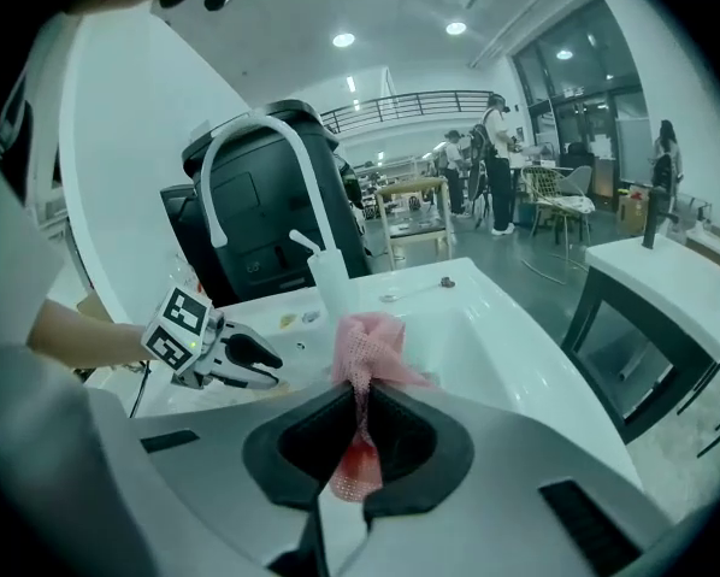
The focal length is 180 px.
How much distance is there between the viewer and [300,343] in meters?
0.328

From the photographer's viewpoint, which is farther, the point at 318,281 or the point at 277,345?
the point at 277,345

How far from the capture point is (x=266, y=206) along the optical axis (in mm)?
533

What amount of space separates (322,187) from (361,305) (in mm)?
445

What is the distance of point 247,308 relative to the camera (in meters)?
0.422

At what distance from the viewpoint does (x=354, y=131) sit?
12.999 feet

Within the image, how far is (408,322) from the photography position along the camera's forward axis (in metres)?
0.279

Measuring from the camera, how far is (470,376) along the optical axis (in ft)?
0.680

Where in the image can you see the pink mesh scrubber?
(367, 347)

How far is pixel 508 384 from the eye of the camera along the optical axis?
13.8cm

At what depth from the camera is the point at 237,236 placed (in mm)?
561

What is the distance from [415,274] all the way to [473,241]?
1774mm

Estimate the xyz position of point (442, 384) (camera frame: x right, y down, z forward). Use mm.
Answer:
(138, 163, 269)

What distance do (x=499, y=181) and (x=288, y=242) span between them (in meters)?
2.184

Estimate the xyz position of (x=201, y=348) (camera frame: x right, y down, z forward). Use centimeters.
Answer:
(-21.3, 8.0, 19.4)

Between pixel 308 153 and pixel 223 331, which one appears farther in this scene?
pixel 308 153

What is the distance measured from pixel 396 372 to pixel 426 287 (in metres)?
0.247

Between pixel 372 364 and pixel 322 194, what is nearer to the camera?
pixel 372 364
